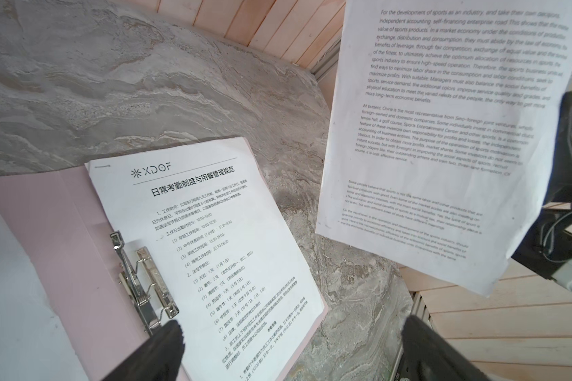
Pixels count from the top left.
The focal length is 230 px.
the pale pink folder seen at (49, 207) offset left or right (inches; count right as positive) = -8.2
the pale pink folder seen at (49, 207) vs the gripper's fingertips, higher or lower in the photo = higher
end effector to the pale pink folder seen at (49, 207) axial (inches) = 4.5
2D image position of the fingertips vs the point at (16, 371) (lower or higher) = higher
